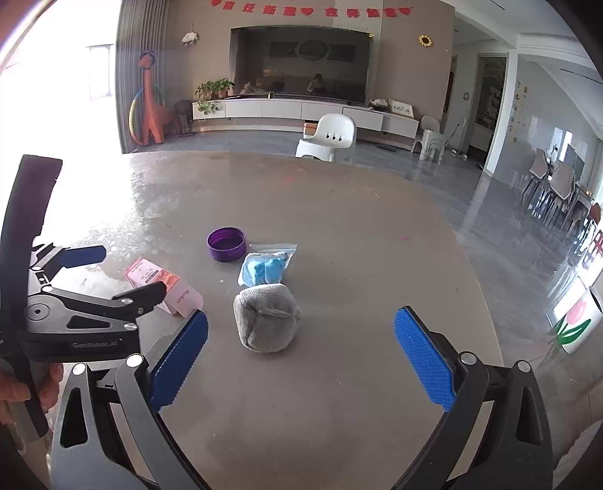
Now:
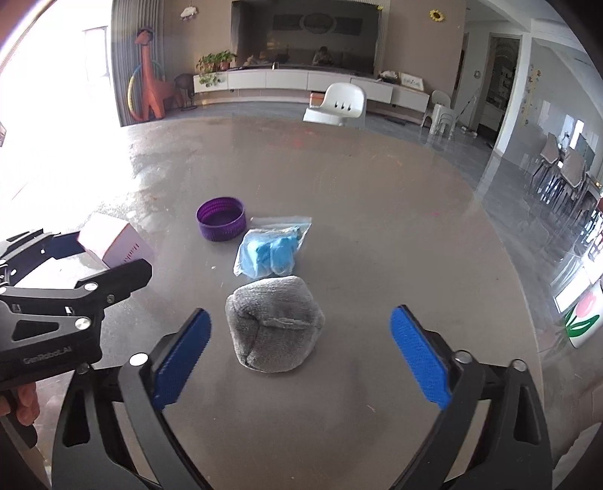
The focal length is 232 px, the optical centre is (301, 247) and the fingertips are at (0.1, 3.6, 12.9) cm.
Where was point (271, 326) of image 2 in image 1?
[264, 314]
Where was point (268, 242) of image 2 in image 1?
[263, 262]
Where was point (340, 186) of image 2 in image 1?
[325, 219]
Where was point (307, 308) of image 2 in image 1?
[289, 303]
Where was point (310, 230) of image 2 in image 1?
[295, 254]
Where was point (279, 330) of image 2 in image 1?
[270, 318]
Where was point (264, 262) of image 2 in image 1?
[260, 276]
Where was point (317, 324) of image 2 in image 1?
[296, 315]
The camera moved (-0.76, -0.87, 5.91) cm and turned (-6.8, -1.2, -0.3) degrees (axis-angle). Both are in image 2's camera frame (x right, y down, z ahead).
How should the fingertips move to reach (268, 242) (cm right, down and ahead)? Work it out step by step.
In image 1: (263, 262)
Lens distortion: small
With the camera's turn undone = (263, 262) rotated by (6.8, 1.2, 0.3) degrees = (268, 234)
Disparity in y = 234 − 242 = -8 px, too small to triangulate
Depth ≈ 16.9 cm
Right of the camera = (x − centre x) × depth / focal length = (268 − 301) × 16.9 / 232 = -2.4 cm
Down from the camera = (y − centre y) × depth / focal length = (242 − 247) × 16.9 / 232 = -0.4 cm
Offset = (right, down, depth) − fingertips = (-2.4, -0.4, 16.9) − (0.1, 3.6, 12.9) = (-2.5, -4.0, 4.0) cm
Between the fingers? no
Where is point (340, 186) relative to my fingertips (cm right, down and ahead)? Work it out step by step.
In image 1: (325, 219)
Lens distortion: too large to triangulate
Depth ≈ 28.5 cm
Right of the camera ≈ 4.9 cm
Down from the camera ≈ -7.8 cm
Offset = (right, down, depth) − fingertips = (4.9, -7.8, 28.5) − (0.1, 3.6, 12.9) = (4.8, -11.4, 15.6) cm
Between the fingers? no
